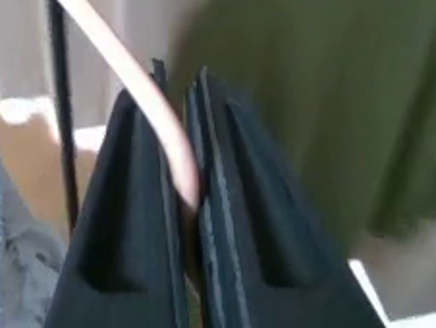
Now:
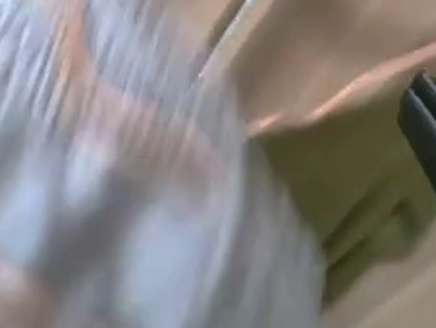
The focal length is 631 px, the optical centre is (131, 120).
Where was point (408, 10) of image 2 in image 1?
out of view
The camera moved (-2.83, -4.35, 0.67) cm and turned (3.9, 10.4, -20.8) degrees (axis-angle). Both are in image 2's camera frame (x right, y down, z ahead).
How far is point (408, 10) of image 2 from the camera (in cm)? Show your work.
In image 1: out of view, so can't triangulate
Estimated depth ≈ 67.2 cm
